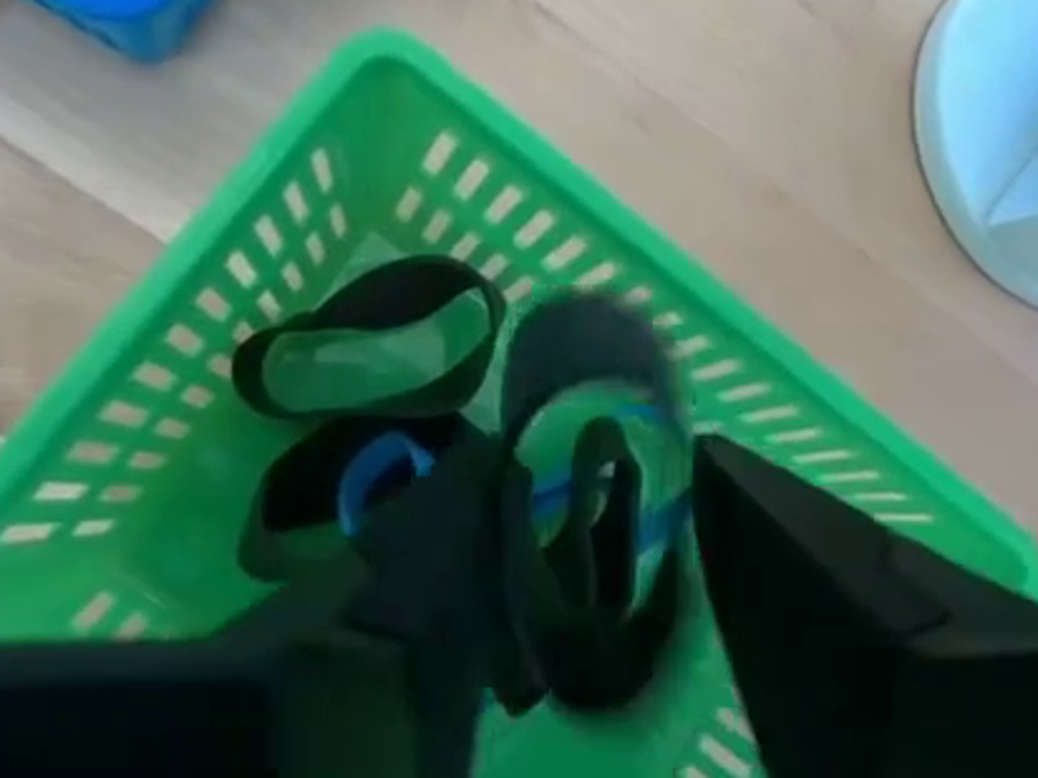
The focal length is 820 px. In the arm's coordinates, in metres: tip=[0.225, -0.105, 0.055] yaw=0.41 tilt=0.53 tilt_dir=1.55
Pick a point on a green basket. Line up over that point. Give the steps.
Green basket: pixel (479, 386)
Spot straight below the gripper: (497, 452)
Gap right in the image ~ -0.008 m
Gap up in the image ~ 0.013 m
Image right, in the arm's axes = (cos(yaw), sin(yaw)) = (cos(0.41), sin(0.41)) = (0.917, 0.399)
Image up, in the arm's axes = (-sin(yaw), cos(yaw)) = (-0.399, 0.917)
Move = gap right * image right + gap up * image up = -0.008 * (0.917, 0.399) + 0.013 * (-0.399, 0.917) = (-0.013, 0.009) m
Goal = tip + move = (0.225, -0.105) + (-0.013, 0.009) = (0.212, -0.096) m
Length of the move = sqrt((-0.013)**2 + 0.009**2) = 0.016 m
Lined up to begin with (within 0.02 m)? 0.016 < 0.02, so yes
